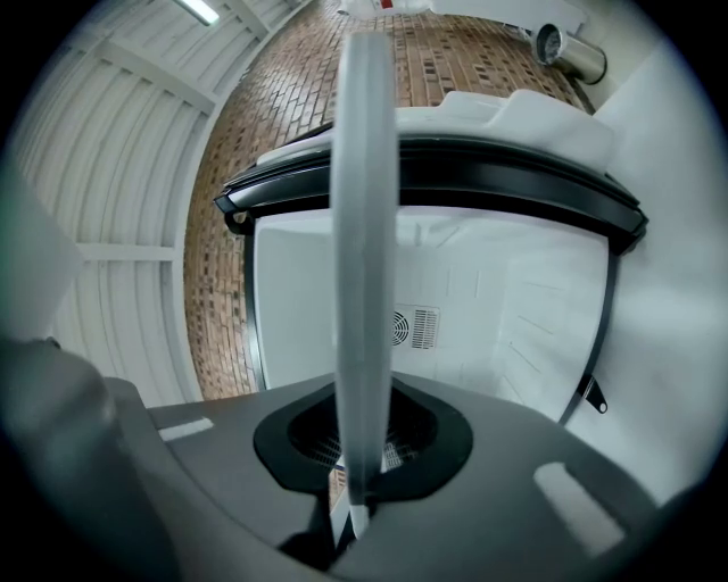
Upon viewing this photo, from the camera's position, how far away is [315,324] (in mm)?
316

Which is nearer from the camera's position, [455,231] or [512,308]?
[455,231]

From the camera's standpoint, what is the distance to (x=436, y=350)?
349mm

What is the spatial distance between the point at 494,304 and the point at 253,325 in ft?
1.41

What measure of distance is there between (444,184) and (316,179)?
9.6 cm

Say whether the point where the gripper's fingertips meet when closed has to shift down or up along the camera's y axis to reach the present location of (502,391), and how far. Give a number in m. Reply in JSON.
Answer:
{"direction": "down", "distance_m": 0.156}

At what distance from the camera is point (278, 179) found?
12.1 centimetres

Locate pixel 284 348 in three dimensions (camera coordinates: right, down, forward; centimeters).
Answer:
(-12.4, 9.1, 23.8)

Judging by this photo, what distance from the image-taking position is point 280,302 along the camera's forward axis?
0.744 feet

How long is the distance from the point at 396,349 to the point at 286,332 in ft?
0.79

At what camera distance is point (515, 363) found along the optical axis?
242mm

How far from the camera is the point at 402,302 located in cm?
35.7

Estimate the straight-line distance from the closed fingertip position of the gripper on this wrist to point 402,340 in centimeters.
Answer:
27.7

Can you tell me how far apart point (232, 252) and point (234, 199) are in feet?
2.40

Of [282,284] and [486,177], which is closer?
[486,177]

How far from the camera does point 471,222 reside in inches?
5.21

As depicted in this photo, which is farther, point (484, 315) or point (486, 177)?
point (484, 315)

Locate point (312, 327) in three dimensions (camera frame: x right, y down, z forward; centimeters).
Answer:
(-10.1, 7.3, 30.6)

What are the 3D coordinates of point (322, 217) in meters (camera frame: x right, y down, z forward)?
(-0.044, -0.071, 0.162)

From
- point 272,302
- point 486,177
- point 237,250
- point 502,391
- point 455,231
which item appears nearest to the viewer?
point 486,177

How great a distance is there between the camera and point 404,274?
349 millimetres

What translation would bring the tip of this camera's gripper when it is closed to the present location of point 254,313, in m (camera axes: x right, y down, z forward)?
(-0.141, -0.021, 0.095)

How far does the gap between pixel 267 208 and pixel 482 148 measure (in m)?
0.22

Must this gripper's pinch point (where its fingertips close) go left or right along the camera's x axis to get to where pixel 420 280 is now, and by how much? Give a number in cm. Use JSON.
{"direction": "right", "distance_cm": 11.7}

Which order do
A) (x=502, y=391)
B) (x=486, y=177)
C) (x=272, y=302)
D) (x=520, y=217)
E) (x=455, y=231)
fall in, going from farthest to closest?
(x=502, y=391), (x=272, y=302), (x=455, y=231), (x=520, y=217), (x=486, y=177)

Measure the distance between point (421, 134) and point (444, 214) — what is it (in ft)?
0.22

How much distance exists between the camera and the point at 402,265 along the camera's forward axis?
1.141 feet
